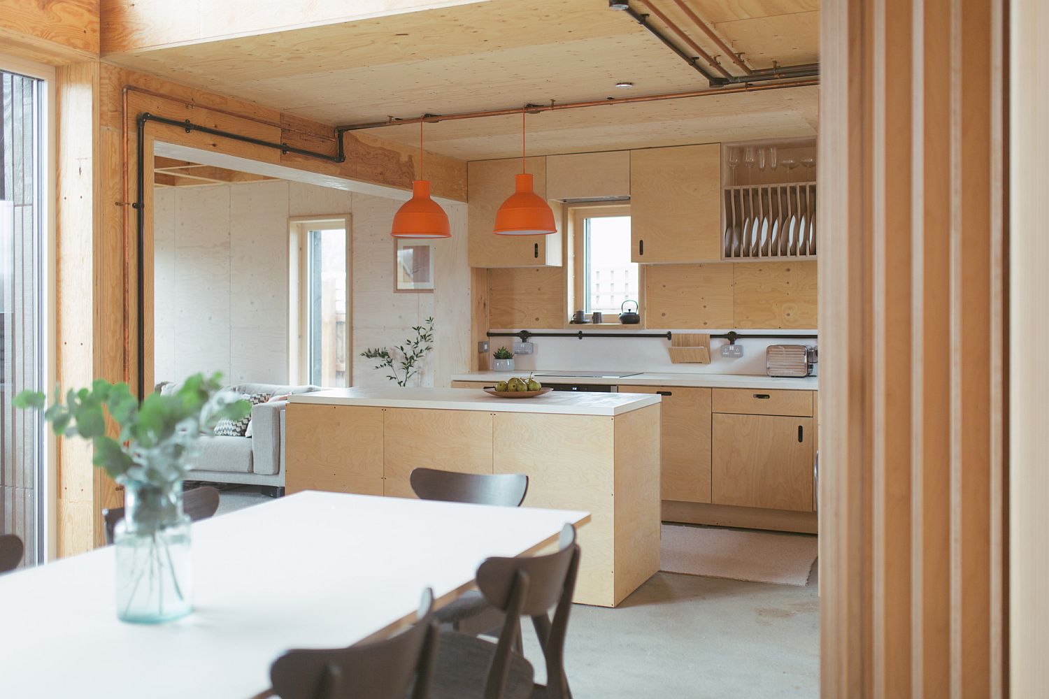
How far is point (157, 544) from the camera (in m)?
1.78
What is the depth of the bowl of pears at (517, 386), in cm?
489.1
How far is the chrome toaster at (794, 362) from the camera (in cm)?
643.4
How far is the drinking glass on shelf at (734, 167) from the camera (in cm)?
652.3
